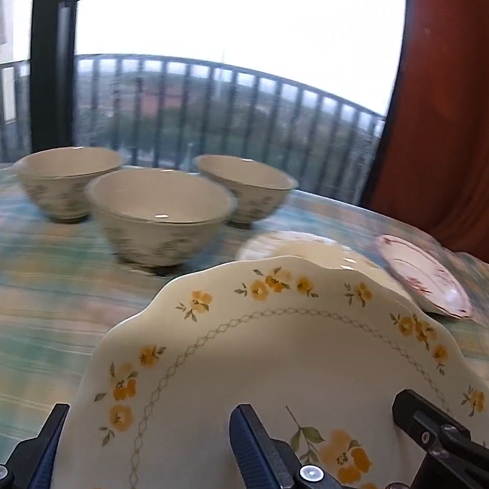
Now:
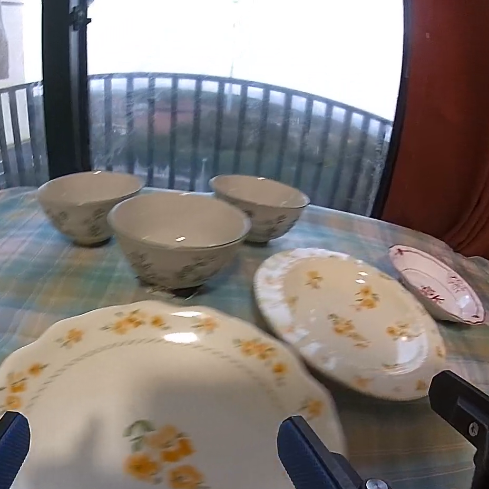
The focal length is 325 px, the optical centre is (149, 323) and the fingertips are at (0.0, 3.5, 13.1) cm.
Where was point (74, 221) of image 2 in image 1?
[51, 195]
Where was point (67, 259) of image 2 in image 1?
[44, 235]
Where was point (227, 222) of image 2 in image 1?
[211, 200]
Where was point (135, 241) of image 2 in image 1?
[113, 215]
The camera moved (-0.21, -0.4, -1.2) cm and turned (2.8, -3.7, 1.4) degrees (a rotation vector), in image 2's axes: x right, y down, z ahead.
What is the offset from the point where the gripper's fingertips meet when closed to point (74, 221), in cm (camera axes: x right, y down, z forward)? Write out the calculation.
In image 1: (51, 195)
Lens distortion: too large to triangulate
Depth by eye ≈ 32.0 cm
Right of the camera ≈ -7.9 cm
Down from the camera ≈ -10.7 cm
Offset = (right, down, depth) − fingertips = (-7.9, -10.7, 32.0) − (0.0, 3.5, 13.1) = (-7.9, -14.2, 18.9) cm
Would closing now pinch that exact spot? no
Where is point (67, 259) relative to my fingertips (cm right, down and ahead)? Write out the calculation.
In image 1: (44, 235)
Lens distortion: small
Corrected for the turn = (44, 235) rotated by (-2.8, 3.7, -1.4) degrees = (66, 256)
Shift in y = 256 − 259 = -3 px, too small to triangulate
Depth by eye ≈ 35.1 cm
Right of the camera ≈ -9.2 cm
Down from the camera ≈ -7.2 cm
Offset = (right, down, depth) − fingertips = (-9.2, -7.2, 35.1) − (0.0, 3.5, 13.1) = (-9.2, -10.7, 22.0) cm
Would closing now pinch that exact spot? no
